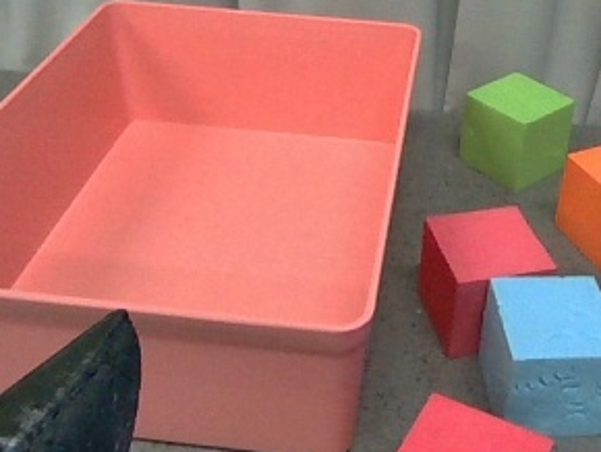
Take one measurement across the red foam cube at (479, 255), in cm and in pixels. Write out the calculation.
Real size ≈ 8.2 cm
Edges: (427, 311), (521, 212)
Size in pixels = √((521 − 427)² + (311 − 212)²) = 137 px
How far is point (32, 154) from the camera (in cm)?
52.0
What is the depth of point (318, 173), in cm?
63.3
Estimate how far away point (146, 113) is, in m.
0.674
